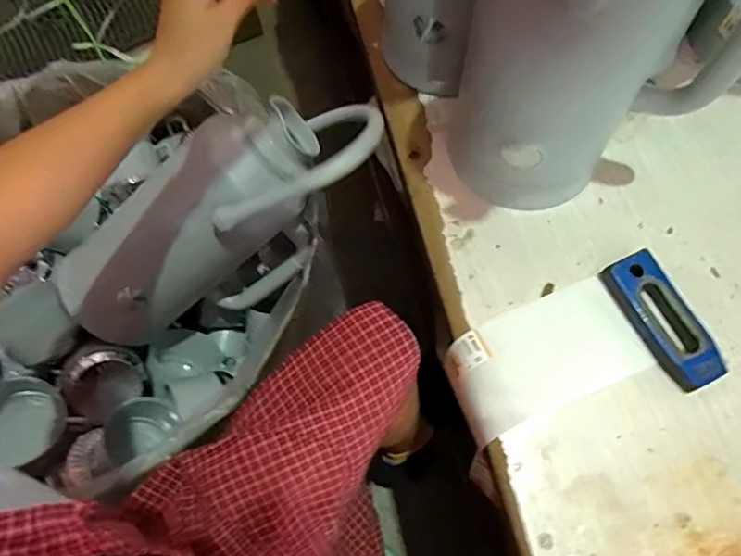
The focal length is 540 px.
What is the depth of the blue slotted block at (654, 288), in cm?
53.7
